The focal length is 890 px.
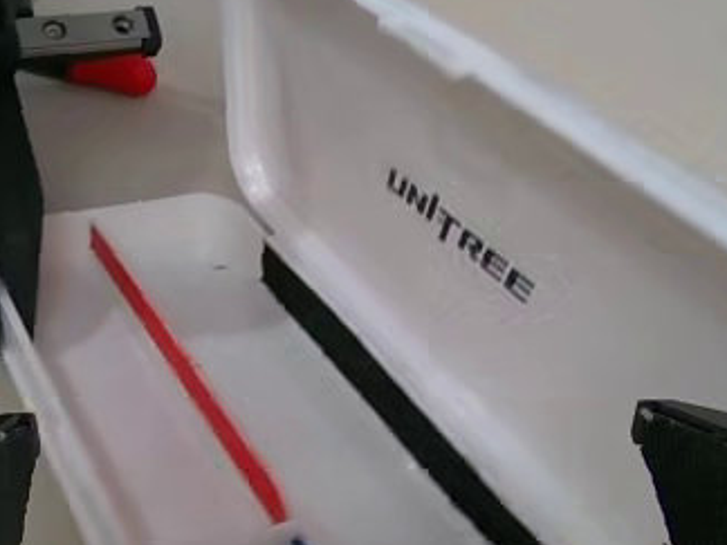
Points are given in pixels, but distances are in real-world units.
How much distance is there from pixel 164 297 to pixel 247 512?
0.274ft

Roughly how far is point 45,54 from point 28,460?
22.7 cm

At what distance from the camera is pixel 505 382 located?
224mm

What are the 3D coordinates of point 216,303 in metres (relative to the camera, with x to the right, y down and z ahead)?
(-0.046, 0.010, 0.274)

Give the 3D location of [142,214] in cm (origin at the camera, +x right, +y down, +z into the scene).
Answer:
(-7.3, -1.9, 28.7)

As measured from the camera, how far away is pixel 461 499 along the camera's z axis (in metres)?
0.225

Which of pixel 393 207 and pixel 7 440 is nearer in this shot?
pixel 7 440

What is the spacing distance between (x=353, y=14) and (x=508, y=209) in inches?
2.51

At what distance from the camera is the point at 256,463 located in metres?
0.229

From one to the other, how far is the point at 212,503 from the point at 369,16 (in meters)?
0.125

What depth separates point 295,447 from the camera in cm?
23.6

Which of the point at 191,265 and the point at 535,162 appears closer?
the point at 535,162

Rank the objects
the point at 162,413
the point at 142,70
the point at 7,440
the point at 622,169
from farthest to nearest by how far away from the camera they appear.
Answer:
the point at 142,70 > the point at 162,413 > the point at 622,169 > the point at 7,440

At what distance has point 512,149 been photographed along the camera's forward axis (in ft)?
0.648

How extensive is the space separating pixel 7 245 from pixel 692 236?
171mm

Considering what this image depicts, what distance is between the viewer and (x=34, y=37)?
0.937ft

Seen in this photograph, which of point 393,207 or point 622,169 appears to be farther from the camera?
point 393,207

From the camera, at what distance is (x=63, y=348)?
0.249 metres

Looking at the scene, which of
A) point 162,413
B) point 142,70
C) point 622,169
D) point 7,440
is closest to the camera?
point 7,440

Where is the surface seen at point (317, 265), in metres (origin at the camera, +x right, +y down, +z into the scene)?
(-0.015, -0.002, 0.275)

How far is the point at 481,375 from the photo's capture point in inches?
9.08

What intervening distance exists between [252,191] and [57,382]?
0.307 ft

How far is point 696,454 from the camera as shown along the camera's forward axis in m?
0.092
